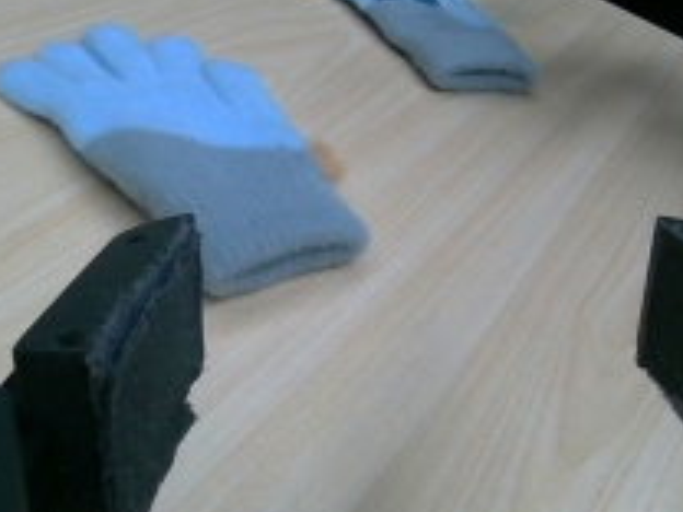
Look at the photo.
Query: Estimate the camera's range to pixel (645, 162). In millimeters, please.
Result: 315 mm
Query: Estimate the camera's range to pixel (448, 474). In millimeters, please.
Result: 177 mm
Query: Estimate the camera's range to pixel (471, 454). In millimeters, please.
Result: 183 mm
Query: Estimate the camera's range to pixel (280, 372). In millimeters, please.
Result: 186 mm
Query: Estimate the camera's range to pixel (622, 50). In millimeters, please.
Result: 405 mm
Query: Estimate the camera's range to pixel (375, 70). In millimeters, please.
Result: 313 mm
